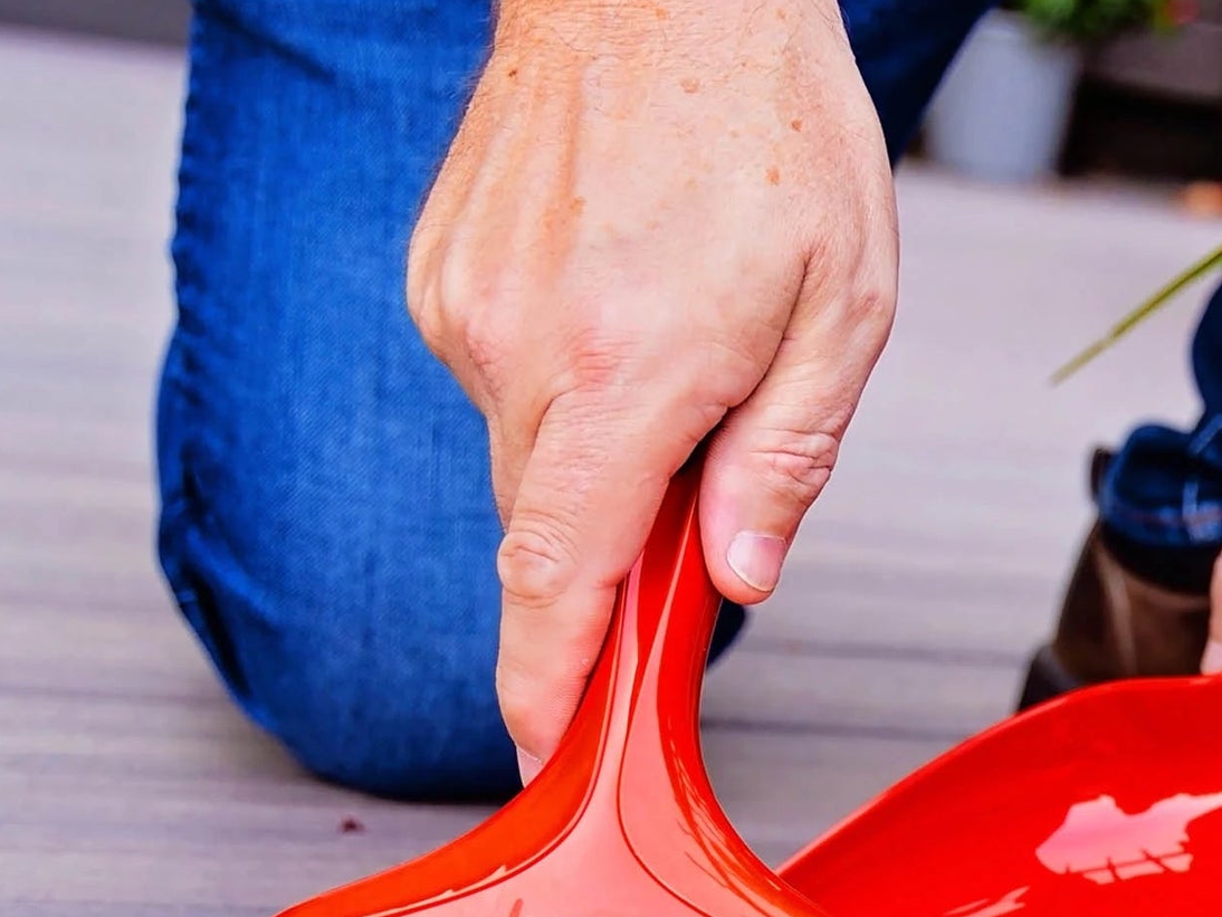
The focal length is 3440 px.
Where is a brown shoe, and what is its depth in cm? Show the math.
Pixel: (1116, 629)
Edge pixels: (1027, 666), (1204, 596)
Size in pixels = sqrt((1204 - 1027)^2 + (666 - 596)^2) = 190 px
Physical size: about 6.6 cm
Depth = focal length * physical size / size in pixels = 3440 * 6.6 / 190 = 119.5 cm
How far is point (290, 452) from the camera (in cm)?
120.7
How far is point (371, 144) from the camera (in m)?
1.190
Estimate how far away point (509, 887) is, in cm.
79.4
